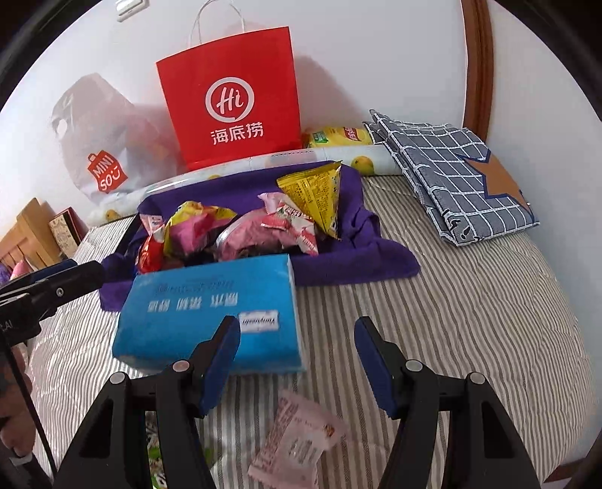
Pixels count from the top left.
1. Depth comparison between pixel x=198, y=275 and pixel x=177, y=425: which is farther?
pixel x=198, y=275
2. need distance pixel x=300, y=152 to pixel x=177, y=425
roughly 38.1 centimeters
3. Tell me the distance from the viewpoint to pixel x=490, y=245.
roughly 24.7 centimeters
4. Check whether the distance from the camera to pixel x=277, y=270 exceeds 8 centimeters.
yes
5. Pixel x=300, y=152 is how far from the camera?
roughly 35.1 centimeters
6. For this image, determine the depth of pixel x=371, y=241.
roughly 21.3 centimeters
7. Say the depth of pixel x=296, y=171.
roughly 34.6 centimeters
